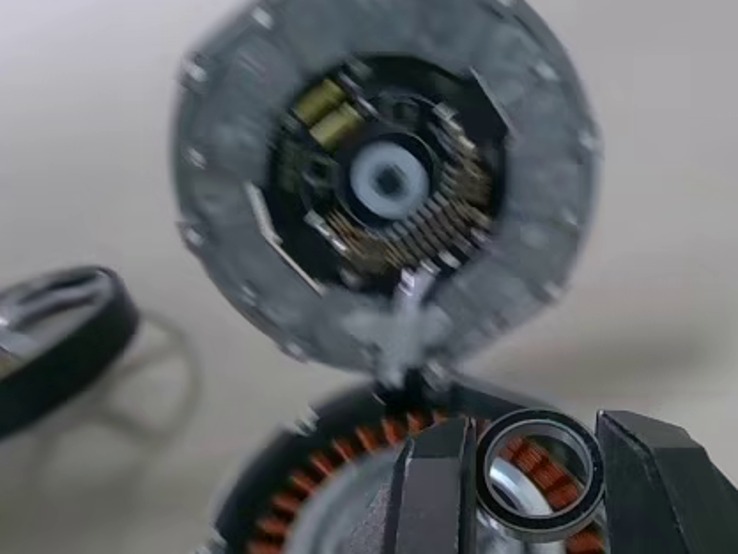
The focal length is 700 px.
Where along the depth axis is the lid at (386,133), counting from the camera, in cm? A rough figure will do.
15 cm.
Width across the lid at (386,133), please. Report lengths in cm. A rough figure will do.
9 cm.
